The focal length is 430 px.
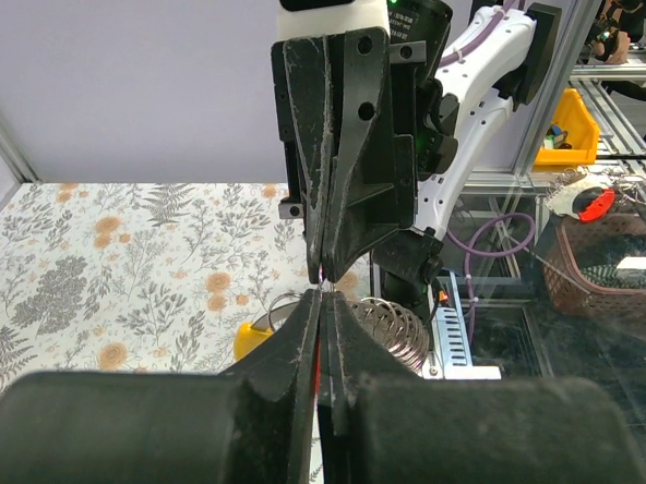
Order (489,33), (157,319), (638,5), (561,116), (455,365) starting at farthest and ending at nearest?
(638,5) → (561,116) → (157,319) → (455,365) → (489,33)

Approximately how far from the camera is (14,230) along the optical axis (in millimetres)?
781

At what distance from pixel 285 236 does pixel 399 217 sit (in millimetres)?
530

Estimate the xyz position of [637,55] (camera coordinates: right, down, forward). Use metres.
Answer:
(0.857, -0.509, 1.134)

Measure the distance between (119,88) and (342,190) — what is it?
0.744 metres

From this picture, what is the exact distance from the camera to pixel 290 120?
22.0 cm

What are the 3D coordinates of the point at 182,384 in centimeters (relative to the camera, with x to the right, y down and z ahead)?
(-1.1, 1.1, 3.3)

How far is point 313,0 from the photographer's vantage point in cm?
21.5

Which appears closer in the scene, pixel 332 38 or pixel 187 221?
pixel 332 38

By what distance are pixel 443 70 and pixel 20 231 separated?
0.783 meters

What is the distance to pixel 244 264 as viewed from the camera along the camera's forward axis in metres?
0.704

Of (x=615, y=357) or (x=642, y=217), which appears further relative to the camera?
(x=642, y=217)

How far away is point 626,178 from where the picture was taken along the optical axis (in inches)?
32.16

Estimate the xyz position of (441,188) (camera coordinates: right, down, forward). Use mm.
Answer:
(147, -67, 524)

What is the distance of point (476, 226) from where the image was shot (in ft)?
2.465

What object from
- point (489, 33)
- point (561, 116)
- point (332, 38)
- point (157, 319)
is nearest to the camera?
point (332, 38)

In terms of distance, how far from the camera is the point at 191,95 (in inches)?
30.18

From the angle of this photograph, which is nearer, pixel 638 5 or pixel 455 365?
pixel 455 365

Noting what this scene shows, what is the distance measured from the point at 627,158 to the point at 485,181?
0.324m

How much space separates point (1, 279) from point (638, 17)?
1547 mm

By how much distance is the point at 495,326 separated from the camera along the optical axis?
23.96 inches

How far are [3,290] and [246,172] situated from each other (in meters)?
0.466

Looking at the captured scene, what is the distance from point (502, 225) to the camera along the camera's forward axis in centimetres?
74.7
